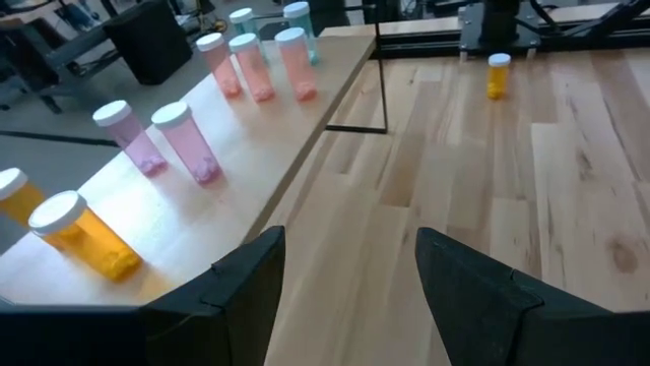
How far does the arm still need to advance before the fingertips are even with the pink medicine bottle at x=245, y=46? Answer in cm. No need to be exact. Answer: It's 23 cm.
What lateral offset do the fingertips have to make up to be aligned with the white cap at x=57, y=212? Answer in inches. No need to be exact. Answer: 6 in to the left, roughly.
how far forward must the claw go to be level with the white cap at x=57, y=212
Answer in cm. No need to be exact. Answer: 6 cm or so.
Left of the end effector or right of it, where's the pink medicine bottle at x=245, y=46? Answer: The answer is left.
